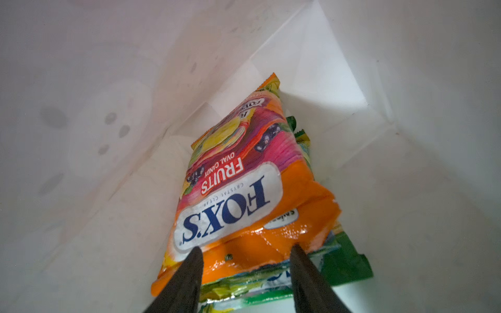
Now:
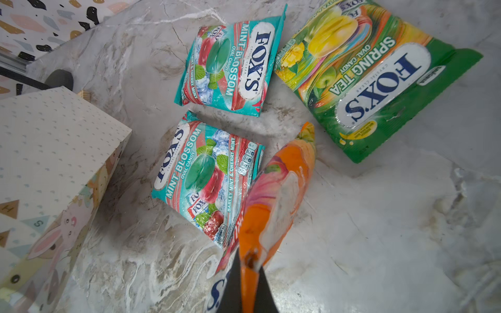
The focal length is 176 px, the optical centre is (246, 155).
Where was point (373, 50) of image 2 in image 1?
moved
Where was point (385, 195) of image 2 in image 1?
out of view
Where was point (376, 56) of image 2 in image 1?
moved
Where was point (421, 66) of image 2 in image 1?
moved
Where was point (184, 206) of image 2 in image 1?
out of view
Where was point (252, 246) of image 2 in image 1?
moved
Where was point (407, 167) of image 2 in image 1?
out of view
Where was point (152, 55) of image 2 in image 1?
out of view
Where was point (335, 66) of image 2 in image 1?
moved
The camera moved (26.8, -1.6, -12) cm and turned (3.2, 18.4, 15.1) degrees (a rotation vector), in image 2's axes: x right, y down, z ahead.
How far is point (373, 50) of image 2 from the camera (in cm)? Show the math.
Same point in image 1: it moved, so can't triangulate
Depth by eye ~ 17.9 cm
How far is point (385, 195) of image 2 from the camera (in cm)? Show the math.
Same point in image 1: out of view, so can't triangulate
Depth by eye ~ 18.1 cm
